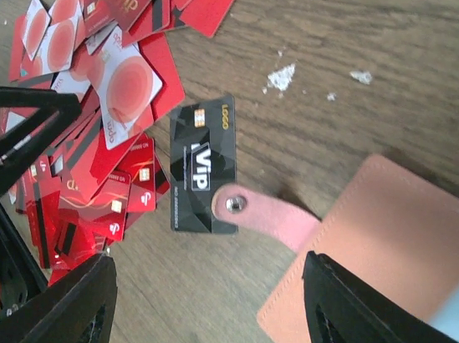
If the pink-white card @ (37, 18) were perfectly sharp in this shot, would any blur on the red credit card @ (137, 163) come from it being in front of the focus or behind the focus?
in front of the focus

Would the pink-white card @ (37, 18) take up more of the picture if it were relocated to the red credit card @ (137, 163)'s position?
yes

Which way do you tap the pink-white card @ (37, 18), left or right in this view, to close the gap between it and the red credit card @ (137, 163)?
right

Poking the red credit card @ (137, 163) so it drifts away from the pink-white card @ (37, 18): right or left side, as the camera sees it?
left

